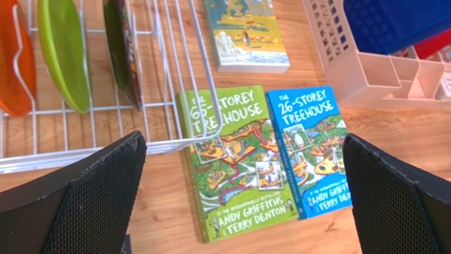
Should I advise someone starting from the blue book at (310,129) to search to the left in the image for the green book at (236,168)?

yes

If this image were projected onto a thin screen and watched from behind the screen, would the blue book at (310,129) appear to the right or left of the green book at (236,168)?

left

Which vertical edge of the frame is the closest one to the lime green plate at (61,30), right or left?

left

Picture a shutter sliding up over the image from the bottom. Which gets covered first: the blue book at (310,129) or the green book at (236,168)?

the green book

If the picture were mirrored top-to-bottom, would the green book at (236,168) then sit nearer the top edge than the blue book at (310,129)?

yes

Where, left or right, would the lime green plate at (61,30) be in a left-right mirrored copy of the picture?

right

